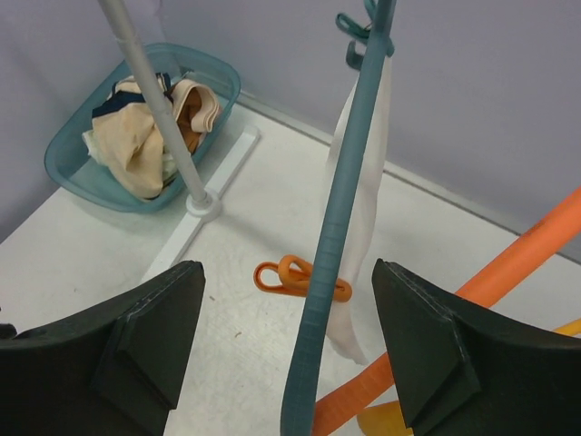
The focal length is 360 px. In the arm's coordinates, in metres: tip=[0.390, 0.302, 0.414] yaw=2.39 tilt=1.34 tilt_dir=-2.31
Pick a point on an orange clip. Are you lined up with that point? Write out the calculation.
Orange clip: pixel (293, 279)
Spot straight below the gripper: (286, 284)
Gap right in the image ≈ 0.003 m
Gap up in the image ≈ 0.003 m
Image right, in the arm's axes = (cos(yaw), sin(yaw)) = (cos(2.39), sin(2.39)) = (-0.731, 0.683)
Image up, in the arm's axes = (-sin(yaw), cos(yaw)) = (-0.683, -0.731)
Move = gap right * image right + gap up * image up = 0.003 * (-0.731, 0.683) + 0.003 * (-0.683, -0.731) = (-0.004, 0.000) m
New position = tip + move = (0.390, 0.302) + (-0.004, 0.000) = (0.386, 0.302) m
Distance to move = sqrt((-0.004)^2 + 0.000^2) = 0.004 m
Lined up (within 0.02 m)? 0.004 < 0.02, so yes
